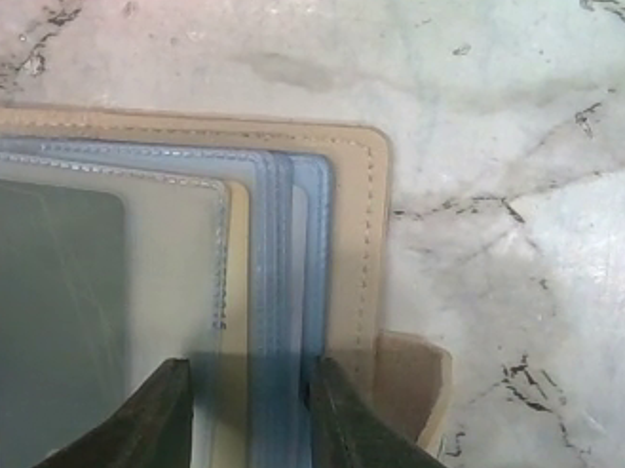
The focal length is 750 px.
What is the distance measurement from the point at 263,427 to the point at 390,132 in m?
0.064

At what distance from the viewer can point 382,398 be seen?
153mm

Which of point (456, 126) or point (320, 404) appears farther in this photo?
point (456, 126)

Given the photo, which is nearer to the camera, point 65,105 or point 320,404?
point 320,404

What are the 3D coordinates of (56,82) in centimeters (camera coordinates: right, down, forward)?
(-5.2, -3.1, 15.2)

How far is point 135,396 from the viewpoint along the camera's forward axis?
0.118 meters

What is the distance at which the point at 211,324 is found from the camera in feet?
0.479

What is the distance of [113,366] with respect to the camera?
15.2 centimetres

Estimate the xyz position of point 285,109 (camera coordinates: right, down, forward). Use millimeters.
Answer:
(-5, -24, 145)

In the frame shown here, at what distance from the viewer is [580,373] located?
14.7 cm

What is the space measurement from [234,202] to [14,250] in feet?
0.154

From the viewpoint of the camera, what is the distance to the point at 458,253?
14.6cm

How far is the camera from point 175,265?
0.472ft

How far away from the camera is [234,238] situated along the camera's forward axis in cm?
14.1

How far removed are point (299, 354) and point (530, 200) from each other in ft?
0.174

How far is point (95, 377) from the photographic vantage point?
153 millimetres

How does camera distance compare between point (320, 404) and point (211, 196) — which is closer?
point (320, 404)

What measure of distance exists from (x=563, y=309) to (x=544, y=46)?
0.161ft

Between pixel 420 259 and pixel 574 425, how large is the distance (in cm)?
4.6

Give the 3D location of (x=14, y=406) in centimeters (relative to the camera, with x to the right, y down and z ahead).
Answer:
(-6.5, 3.8, 15.9)

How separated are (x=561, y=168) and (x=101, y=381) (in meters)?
0.100
